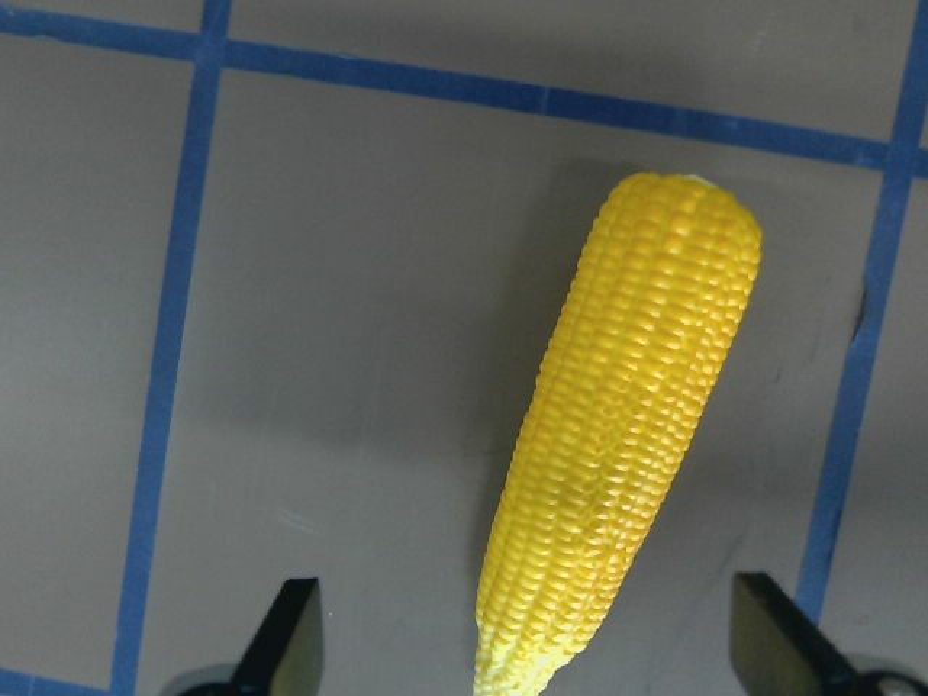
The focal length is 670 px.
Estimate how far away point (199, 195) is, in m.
0.23
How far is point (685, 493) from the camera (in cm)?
23.2
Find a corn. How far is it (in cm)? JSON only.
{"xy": [661, 286], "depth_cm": 18.4}
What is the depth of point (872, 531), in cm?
23.0
